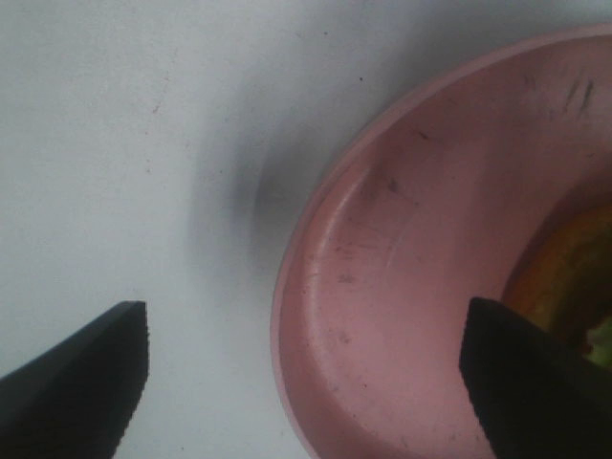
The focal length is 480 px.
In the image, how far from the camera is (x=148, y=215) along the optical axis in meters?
0.15

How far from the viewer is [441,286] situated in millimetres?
167

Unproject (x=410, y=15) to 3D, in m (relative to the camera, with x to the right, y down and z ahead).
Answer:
(0.031, -0.057, 0.142)

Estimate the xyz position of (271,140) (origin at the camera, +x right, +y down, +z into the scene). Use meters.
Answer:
(-0.011, -0.022, 0.149)

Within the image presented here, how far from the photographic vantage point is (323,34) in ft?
0.46

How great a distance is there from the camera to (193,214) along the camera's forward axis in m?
0.15

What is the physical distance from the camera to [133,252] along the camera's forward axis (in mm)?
158

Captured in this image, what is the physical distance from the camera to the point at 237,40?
0.460ft

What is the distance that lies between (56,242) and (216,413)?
84mm

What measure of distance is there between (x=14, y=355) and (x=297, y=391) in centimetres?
9.9

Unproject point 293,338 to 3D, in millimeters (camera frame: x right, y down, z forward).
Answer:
(-4, 43, 163)

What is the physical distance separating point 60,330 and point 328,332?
0.302 ft

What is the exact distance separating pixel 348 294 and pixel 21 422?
11.2 centimetres

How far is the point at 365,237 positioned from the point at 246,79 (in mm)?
63

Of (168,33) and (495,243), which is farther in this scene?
(495,243)

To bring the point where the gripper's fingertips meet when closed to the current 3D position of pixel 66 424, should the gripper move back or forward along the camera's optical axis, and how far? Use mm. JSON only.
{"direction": "back", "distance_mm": 39}

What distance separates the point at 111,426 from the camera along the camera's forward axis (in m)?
0.10

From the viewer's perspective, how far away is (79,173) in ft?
0.49

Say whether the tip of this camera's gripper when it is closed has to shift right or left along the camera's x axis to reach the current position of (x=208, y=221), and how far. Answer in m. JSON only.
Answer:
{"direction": "left", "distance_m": 0.032}

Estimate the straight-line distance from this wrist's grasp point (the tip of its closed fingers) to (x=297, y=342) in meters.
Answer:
0.05

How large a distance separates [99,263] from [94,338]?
0.07 metres

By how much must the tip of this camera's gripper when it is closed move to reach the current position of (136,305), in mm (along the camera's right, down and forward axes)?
(-40, -9, -8)

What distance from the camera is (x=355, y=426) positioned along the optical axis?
0.18m
